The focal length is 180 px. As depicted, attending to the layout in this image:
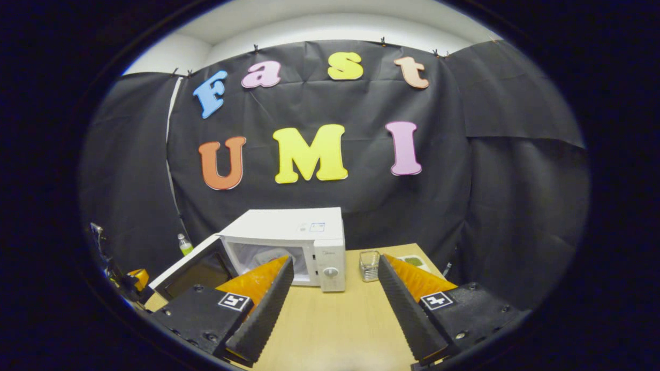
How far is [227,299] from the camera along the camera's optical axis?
6.0cm

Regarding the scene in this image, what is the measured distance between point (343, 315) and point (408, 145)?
34.92 inches

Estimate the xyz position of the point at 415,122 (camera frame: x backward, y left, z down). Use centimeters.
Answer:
(-77.7, -45.5, -38.8)

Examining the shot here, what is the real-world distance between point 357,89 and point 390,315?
1.12 m

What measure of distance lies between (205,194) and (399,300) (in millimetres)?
1115

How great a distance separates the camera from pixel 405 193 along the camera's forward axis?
0.85 m

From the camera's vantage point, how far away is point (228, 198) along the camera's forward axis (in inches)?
33.99

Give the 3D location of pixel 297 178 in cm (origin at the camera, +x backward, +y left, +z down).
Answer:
(-86.7, 16.7, -4.0)

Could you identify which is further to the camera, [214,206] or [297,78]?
[214,206]

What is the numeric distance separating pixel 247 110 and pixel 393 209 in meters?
0.99

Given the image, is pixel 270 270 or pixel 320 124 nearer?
pixel 270 270

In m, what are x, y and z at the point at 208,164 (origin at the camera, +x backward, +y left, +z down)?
(-0.821, 0.715, -0.150)

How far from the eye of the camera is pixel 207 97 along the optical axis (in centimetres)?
71.4

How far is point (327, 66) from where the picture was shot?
742 millimetres

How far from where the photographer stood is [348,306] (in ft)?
1.37

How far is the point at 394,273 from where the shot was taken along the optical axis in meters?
0.10

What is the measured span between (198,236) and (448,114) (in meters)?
1.83

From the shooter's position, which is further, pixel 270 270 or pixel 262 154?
pixel 262 154

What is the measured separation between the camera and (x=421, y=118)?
0.77 metres

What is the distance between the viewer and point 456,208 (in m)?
0.83

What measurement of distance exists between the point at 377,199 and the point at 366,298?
21.76 inches
